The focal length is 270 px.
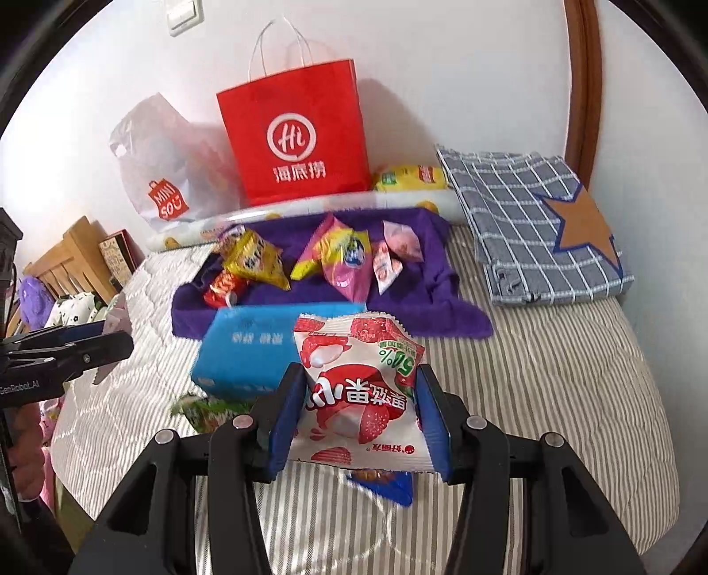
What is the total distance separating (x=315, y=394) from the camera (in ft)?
0.331

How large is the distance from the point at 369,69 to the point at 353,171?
8.62 inches

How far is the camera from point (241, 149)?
1.280 feet

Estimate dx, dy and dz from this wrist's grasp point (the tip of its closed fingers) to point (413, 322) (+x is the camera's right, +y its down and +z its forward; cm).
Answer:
(5.2, -1.5, 13.1)

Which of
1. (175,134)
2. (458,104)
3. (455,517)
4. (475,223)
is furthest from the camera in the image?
(458,104)

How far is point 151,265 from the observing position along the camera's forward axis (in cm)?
45.9

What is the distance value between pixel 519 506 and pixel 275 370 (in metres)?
0.230

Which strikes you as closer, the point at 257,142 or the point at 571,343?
the point at 571,343

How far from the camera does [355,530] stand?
0.152 metres

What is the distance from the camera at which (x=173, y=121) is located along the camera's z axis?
0.327 meters

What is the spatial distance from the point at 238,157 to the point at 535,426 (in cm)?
56.5

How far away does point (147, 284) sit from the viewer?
411 millimetres

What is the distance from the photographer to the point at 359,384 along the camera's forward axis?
0.327 ft

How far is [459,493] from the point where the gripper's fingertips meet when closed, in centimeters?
14.4

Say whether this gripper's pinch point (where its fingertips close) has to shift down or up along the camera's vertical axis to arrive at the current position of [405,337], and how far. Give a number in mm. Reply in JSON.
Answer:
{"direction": "up", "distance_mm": 20}

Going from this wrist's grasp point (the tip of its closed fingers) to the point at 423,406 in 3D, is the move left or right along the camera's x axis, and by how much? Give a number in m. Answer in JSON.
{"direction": "right", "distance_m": 0.024}

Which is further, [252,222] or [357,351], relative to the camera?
[252,222]

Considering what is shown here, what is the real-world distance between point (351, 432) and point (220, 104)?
0.491 metres

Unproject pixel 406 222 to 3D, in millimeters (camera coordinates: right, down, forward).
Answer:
(70, -115, 391)

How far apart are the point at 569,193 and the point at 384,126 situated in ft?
1.198

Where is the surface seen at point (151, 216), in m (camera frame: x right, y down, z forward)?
(-0.452, -0.181, 0.446)

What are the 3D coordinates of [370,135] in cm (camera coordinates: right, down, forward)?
(2.2, -32.4, 46.5)

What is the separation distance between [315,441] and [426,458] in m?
0.045

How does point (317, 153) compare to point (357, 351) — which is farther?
point (317, 153)

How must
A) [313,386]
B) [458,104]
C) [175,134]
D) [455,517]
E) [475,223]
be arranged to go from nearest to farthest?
[313,386] < [455,517] < [475,223] < [175,134] < [458,104]

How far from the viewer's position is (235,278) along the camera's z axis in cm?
33.2

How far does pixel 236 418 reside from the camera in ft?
0.246
